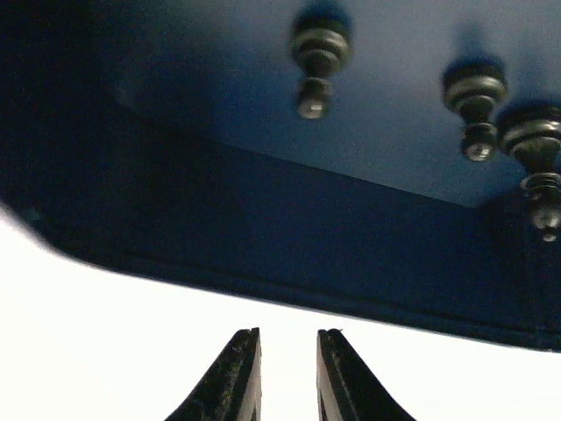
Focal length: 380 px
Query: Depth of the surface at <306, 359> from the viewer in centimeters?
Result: 34.5 centimetres
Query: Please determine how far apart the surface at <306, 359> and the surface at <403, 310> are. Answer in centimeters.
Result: 22.9 centimetres
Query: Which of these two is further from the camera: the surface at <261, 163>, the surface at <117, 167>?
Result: The surface at <261, 163>
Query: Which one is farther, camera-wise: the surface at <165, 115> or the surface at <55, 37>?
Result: The surface at <165, 115>
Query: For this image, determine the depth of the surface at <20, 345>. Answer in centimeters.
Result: 30.1 centimetres
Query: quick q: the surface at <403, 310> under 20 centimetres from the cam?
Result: Yes
